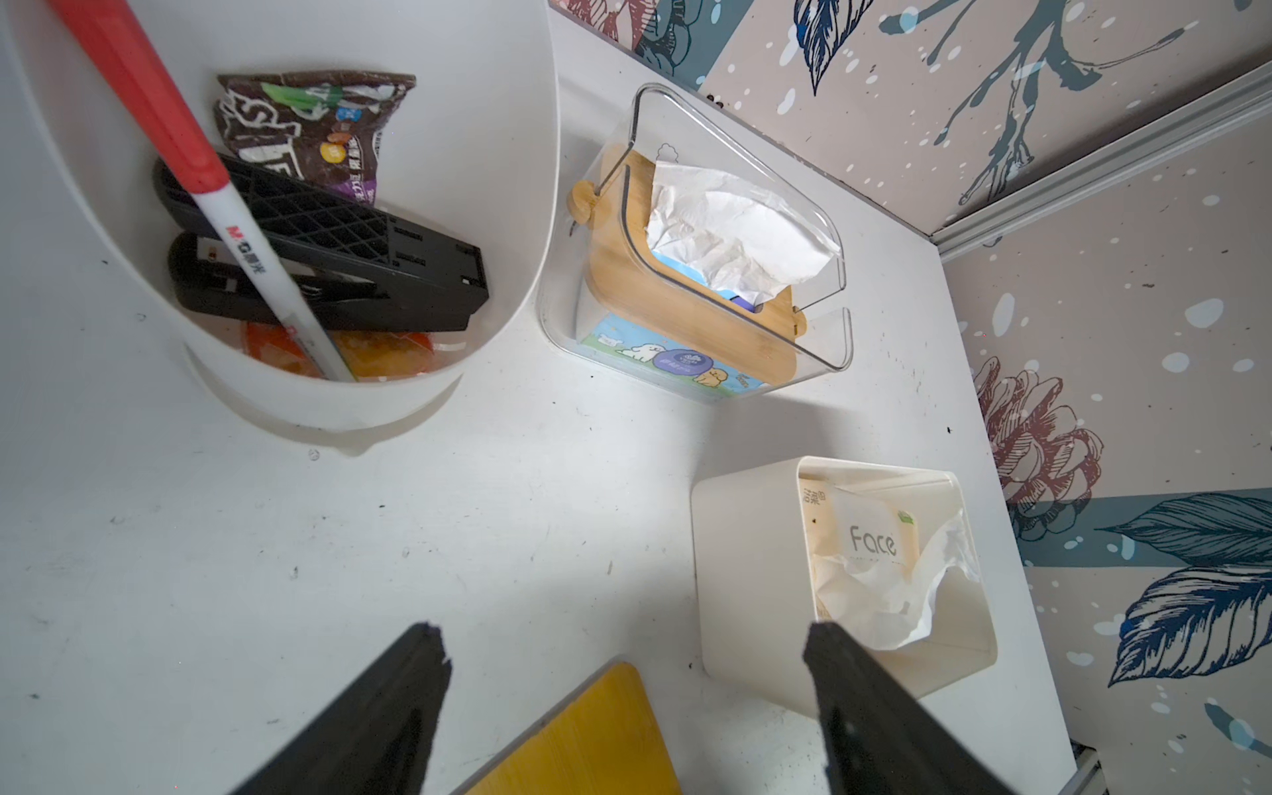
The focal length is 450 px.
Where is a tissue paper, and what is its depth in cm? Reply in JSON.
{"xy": [726, 227], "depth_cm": 26.0}
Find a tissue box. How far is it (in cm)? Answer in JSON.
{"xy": [757, 603], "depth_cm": 25.8}
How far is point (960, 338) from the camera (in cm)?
78.2
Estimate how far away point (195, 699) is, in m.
0.168
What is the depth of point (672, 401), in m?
0.338
